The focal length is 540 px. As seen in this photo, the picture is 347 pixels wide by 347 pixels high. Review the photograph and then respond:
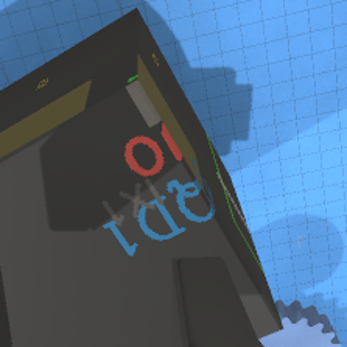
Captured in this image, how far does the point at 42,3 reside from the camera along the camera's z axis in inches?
7.58

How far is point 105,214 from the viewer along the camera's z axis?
0.411 ft

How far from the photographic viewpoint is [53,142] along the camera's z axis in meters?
0.117

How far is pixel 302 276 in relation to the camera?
25.1 centimetres

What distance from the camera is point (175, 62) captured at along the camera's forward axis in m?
0.205

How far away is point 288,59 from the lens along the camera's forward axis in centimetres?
20.8

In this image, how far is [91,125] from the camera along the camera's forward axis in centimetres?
11.6
